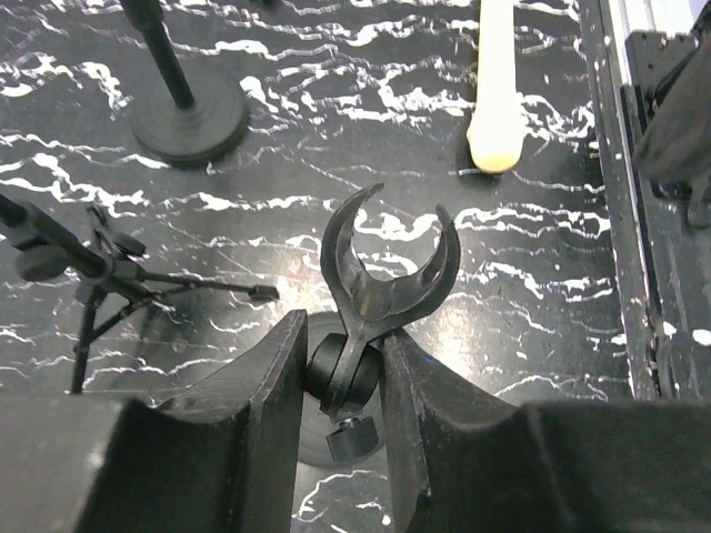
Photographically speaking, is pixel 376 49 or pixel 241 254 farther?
pixel 376 49

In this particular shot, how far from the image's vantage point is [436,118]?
0.42 meters

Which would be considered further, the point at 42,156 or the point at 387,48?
the point at 387,48

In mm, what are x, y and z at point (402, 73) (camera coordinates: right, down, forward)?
(56, -199, 439)

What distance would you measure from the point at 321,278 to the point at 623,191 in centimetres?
29.7

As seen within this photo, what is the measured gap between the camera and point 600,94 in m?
0.44

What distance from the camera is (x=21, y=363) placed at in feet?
1.10

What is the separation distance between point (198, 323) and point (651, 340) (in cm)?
38.0

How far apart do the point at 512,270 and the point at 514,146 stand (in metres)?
0.11

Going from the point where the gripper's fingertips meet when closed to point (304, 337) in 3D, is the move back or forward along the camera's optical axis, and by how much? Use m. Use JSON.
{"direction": "back", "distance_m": 0.020}

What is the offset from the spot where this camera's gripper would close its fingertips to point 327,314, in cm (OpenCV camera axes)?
(-1.5, 1.8, 20.7)

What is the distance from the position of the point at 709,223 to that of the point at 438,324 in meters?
0.27

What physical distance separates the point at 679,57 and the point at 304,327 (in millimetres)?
539

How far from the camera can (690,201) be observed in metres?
0.40

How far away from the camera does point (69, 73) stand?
425 millimetres

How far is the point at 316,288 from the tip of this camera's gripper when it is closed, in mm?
217

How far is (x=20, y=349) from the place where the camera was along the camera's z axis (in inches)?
13.37

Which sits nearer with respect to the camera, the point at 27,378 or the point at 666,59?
the point at 27,378

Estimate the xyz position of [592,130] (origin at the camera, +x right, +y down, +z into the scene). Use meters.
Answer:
(0.243, -0.138, 0.427)

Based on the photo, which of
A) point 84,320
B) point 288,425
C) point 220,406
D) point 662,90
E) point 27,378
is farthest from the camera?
point 662,90

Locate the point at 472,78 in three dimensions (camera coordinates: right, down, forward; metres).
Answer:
(0.128, -0.196, 0.441)

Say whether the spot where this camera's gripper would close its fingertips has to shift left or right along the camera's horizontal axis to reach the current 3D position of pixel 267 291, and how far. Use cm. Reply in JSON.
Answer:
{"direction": "left", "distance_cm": 6.3}

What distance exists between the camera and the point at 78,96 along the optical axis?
0.42m

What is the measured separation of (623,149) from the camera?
42.4 cm

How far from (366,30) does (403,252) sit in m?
0.25

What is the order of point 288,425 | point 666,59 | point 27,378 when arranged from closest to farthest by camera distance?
point 288,425 < point 27,378 < point 666,59

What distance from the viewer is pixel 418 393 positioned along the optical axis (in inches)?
3.15
